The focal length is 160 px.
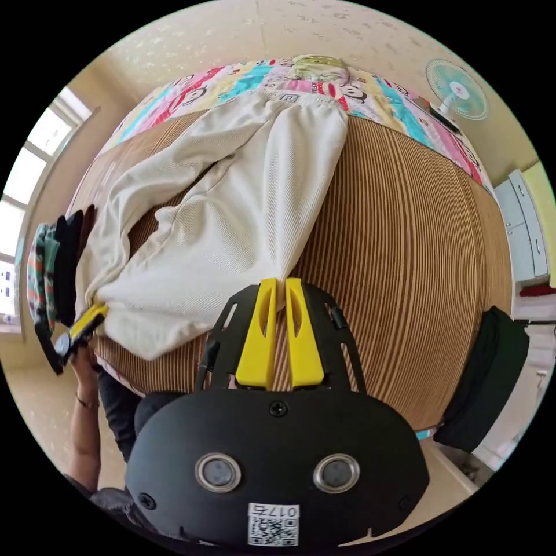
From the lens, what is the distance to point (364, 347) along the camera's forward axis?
0.508ft
